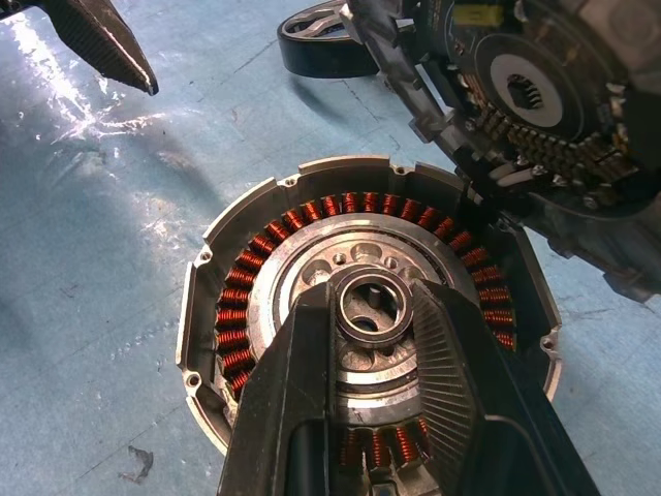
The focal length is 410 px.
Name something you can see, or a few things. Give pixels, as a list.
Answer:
- small silver ring (372,303)

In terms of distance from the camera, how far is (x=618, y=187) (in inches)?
2.79

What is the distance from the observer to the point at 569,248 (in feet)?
0.302

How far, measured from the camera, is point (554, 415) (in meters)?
0.061

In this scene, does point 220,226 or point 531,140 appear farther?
point 220,226

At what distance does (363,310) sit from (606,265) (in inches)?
2.16

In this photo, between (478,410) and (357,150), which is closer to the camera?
(478,410)

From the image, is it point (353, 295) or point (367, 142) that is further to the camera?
point (367, 142)

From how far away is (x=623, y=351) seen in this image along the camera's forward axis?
126 mm

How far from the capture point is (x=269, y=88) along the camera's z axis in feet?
0.654

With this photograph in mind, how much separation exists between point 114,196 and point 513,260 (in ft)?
0.499

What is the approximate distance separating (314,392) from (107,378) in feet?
0.311

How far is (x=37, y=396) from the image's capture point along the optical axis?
12.6 cm

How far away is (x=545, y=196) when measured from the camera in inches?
3.49

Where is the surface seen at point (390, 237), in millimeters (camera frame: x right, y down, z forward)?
(19, -4, 120)

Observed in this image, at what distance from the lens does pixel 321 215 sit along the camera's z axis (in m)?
0.129

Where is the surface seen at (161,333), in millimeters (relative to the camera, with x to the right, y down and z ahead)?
(-55, 28, 135)

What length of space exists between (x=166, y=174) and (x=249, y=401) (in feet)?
0.437
